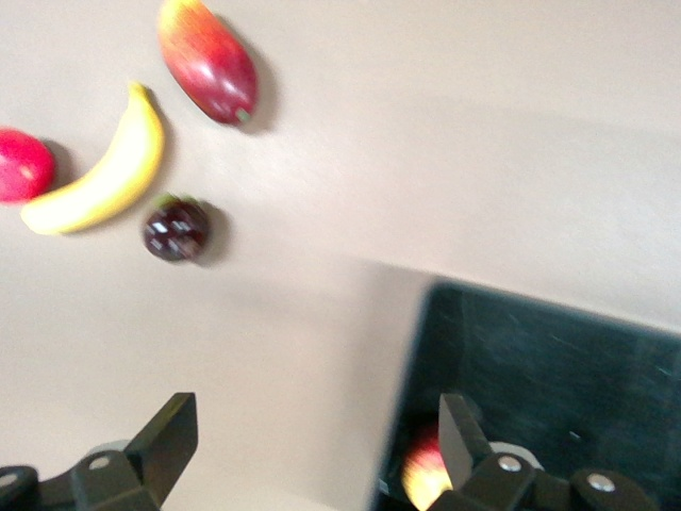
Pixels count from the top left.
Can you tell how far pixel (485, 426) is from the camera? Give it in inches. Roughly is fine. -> 15 inches
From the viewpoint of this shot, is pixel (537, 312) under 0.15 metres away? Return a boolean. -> false
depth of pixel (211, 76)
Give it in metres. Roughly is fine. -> 0.34 metres
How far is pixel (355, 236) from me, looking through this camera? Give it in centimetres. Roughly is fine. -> 38 centimetres
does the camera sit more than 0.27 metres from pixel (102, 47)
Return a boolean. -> true
